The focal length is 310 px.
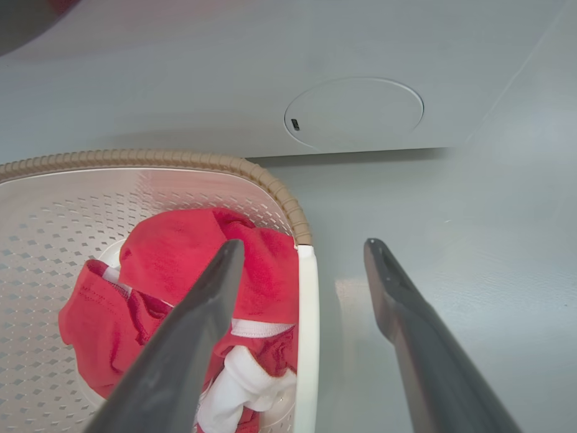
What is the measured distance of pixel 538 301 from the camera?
26.0 cm

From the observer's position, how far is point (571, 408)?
22.2cm

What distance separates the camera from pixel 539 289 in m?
0.263

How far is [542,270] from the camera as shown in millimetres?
268

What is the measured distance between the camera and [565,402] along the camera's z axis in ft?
0.739

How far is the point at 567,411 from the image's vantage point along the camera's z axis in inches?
8.74

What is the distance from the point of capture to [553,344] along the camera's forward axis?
24.4 cm
